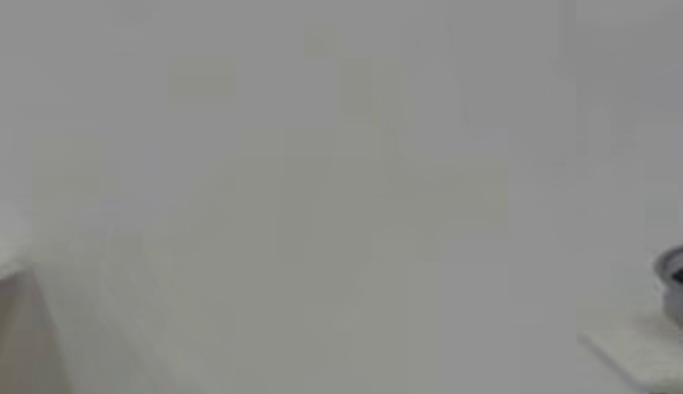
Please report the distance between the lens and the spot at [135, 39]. 655mm or so.
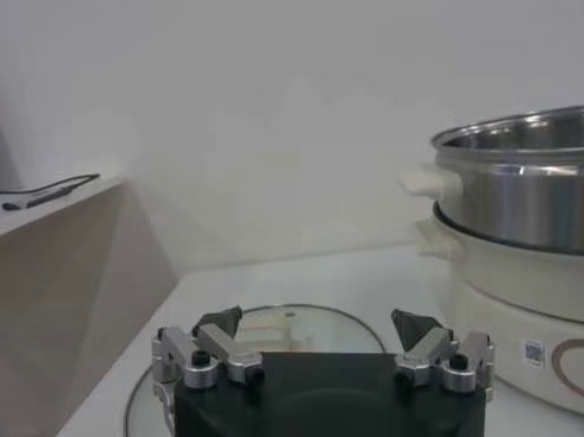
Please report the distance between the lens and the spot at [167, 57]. 666mm or so.
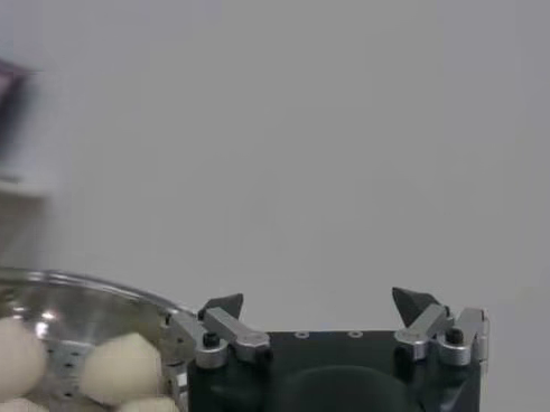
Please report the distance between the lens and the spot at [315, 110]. 660mm or so.
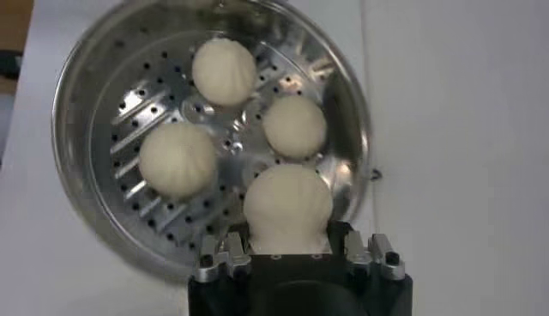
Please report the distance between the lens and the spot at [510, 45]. 751mm or so.
